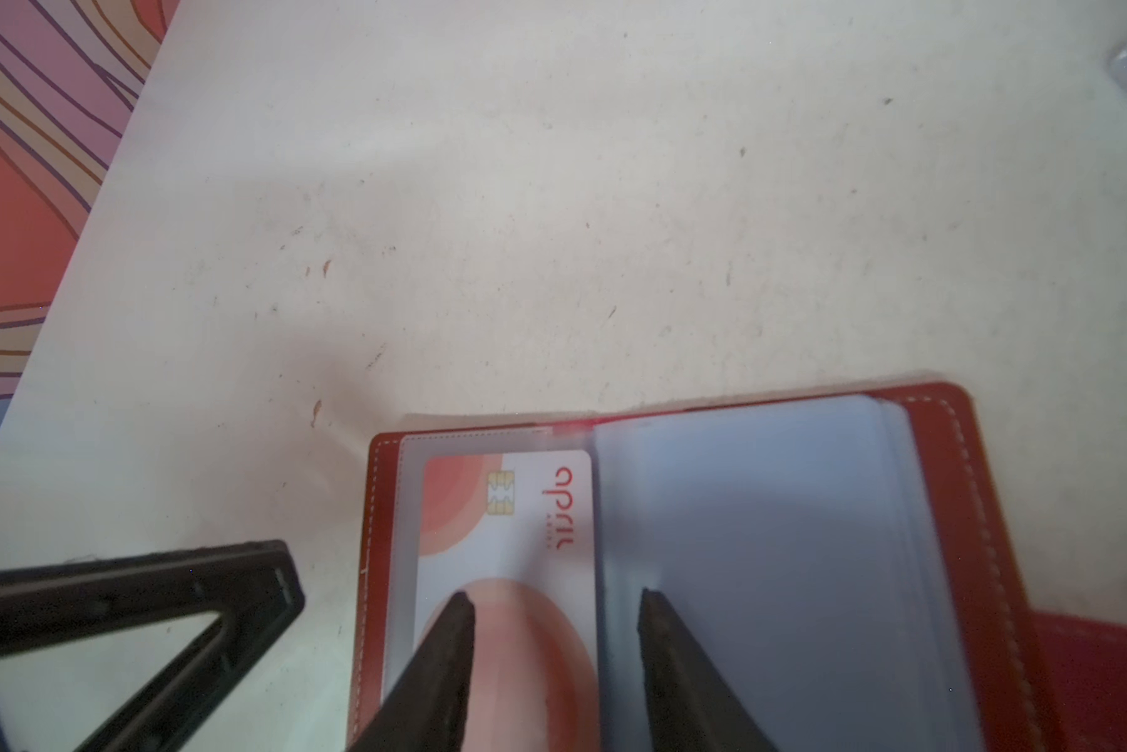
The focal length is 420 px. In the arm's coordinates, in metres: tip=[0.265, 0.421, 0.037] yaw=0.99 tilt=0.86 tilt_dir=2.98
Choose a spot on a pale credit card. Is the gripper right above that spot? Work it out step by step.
Pale credit card: pixel (506, 507)
Spot straight below the gripper: (573, 601)
Gap right in the picture ≈ -0.020 m
Gap up in the picture ≈ 0.022 m
Picture right, in the arm's axes = (cos(yaw), sin(yaw)) = (cos(0.99), sin(0.99)) = (0.549, 0.836)
Picture up, in the arm's axes = (-sin(yaw), cos(yaw)) = (-0.836, 0.549)
Move = gap right * picture right + gap up * picture up = -0.020 * (0.549, 0.836) + 0.022 * (-0.836, 0.549) = (-0.029, -0.005) m
New position = tip + move = (0.265, 0.421) + (-0.029, -0.005) = (0.236, 0.416) m
Length of the move = sqrt((-0.029)^2 + (-0.005)^2) = 0.029 m
Lined up (within 0.02 m)? 0.029 >= 0.02, so no
